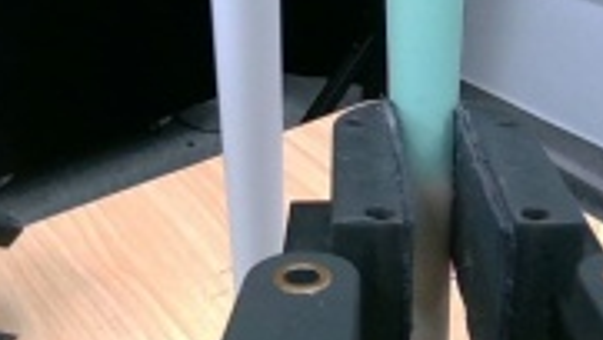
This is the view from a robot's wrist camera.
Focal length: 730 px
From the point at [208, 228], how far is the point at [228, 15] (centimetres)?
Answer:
43.9 centimetres.
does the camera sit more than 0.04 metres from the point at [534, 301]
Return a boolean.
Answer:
True
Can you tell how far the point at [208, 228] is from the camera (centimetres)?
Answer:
61.7 centimetres.
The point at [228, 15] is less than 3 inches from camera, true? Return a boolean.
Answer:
False
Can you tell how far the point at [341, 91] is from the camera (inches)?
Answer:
65.7 inches.
